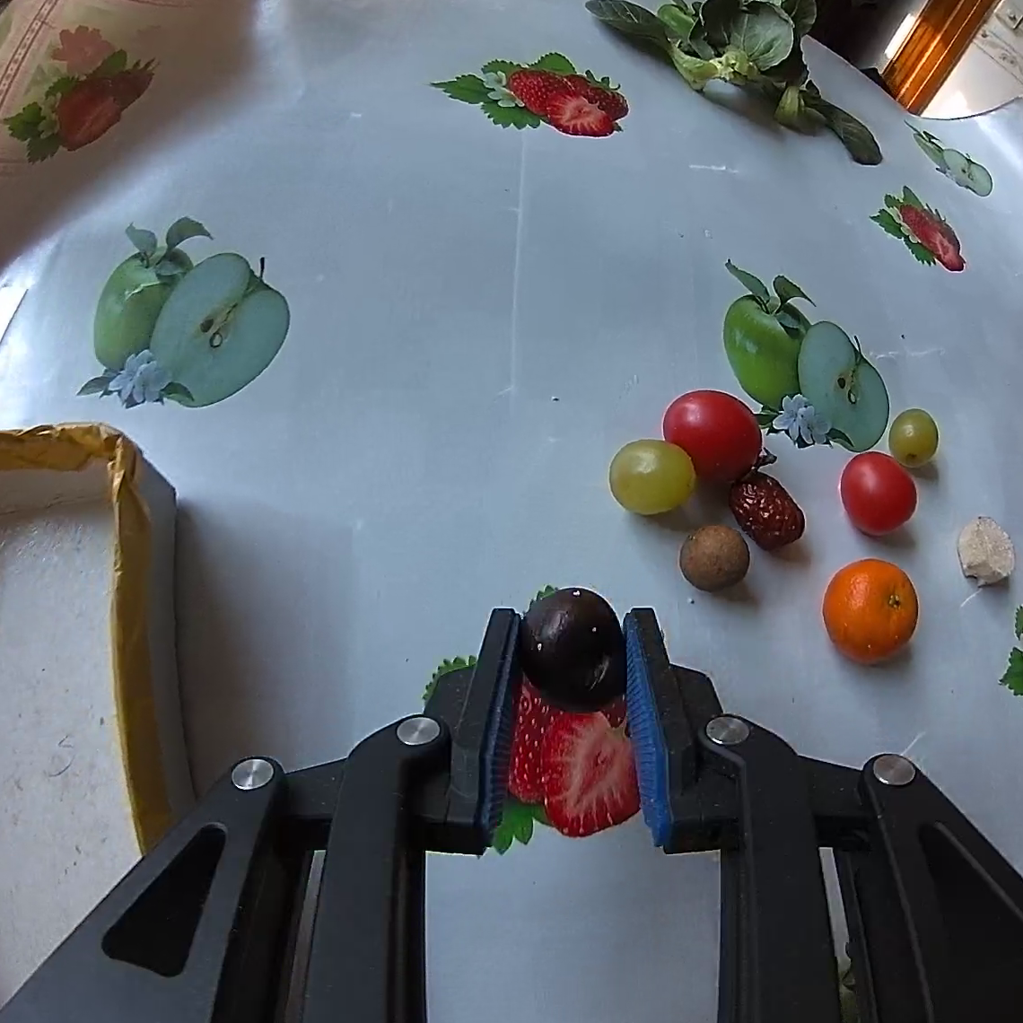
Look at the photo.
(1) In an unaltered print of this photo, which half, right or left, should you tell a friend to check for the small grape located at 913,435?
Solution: Right.
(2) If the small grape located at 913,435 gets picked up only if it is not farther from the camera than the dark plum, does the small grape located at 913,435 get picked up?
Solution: No.
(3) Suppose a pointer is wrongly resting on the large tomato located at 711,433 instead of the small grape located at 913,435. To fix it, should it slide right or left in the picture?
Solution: Right.
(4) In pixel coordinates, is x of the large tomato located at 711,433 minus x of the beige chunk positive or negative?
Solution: Negative.
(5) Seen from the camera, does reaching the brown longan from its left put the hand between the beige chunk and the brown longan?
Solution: No.
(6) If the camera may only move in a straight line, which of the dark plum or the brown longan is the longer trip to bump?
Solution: The brown longan.
